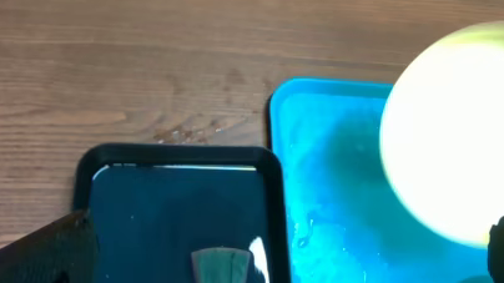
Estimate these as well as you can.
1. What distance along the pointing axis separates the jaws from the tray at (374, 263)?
Roughly 22.9cm
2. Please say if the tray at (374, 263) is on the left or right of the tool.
Right
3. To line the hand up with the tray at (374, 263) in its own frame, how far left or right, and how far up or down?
Right by 8.4cm, then down by 27.8cm
